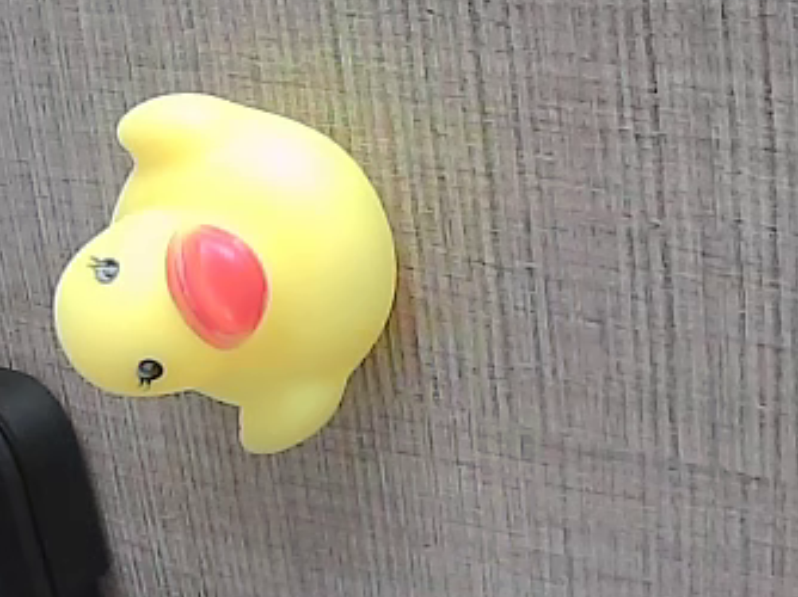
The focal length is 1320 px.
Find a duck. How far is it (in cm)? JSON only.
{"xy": [232, 282], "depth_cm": 13.2}
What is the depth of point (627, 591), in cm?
14.8
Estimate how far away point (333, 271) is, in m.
0.14
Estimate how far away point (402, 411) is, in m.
0.16
